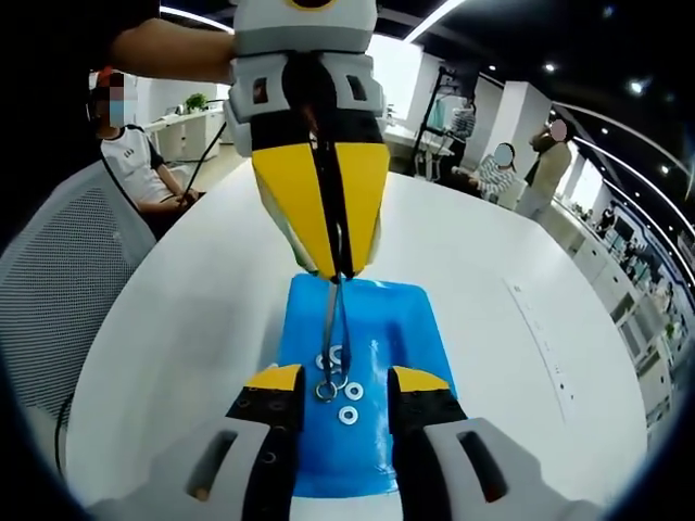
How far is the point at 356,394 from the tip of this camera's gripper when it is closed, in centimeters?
6.2

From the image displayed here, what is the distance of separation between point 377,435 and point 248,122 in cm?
21.3

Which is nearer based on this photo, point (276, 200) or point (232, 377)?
point (276, 200)

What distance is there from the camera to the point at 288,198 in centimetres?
6.7

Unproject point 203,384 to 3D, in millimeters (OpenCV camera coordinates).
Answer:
(-121, 99, 145)

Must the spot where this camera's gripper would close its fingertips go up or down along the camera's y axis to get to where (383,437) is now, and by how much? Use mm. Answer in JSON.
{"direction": "down", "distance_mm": 74}

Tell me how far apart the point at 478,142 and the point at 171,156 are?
5240 millimetres

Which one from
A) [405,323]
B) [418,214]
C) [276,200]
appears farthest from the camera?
[418,214]

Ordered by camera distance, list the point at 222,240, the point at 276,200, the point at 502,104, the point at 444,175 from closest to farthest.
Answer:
the point at 276,200 < the point at 222,240 < the point at 444,175 < the point at 502,104

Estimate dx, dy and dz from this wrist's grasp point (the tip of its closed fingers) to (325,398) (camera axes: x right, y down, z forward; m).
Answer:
(-0.023, 0.044, 0.035)

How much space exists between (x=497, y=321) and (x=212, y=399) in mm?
346

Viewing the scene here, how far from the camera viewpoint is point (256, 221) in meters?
0.333

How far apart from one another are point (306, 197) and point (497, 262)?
0.450 m

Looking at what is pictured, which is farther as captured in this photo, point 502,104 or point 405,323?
point 502,104

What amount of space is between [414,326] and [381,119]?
176 millimetres

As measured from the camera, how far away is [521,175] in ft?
9.965

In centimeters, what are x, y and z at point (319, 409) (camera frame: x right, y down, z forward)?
(-2.2, 11.3, 15.4)

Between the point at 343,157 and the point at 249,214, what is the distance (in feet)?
1.043

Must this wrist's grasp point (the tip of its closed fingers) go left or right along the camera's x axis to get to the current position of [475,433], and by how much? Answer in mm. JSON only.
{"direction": "right", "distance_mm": 36}

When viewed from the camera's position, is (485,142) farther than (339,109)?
Yes

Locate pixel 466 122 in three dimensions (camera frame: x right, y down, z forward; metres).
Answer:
(1.001, -1.224, 1.482)

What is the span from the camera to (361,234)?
0.072 m

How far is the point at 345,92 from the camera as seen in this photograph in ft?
0.279

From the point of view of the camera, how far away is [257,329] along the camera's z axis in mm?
200

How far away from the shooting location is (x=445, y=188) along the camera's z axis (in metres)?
0.689

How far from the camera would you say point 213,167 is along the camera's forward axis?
2.395 m

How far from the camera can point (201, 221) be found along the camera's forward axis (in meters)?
0.307
